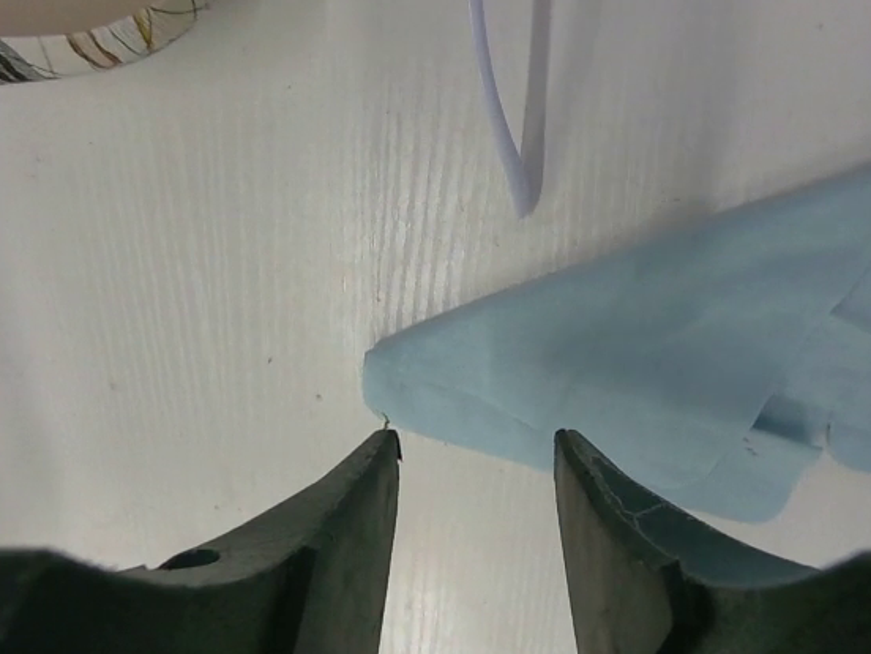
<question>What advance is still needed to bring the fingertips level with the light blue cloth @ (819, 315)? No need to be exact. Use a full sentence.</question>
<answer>Along where the gripper points, the separation between its tips and the light blue cloth is 3 cm.</answer>
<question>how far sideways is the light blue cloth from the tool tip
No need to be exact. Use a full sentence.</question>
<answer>Measured sideways from the fingers, the position of the light blue cloth is 9 cm right.</answer>
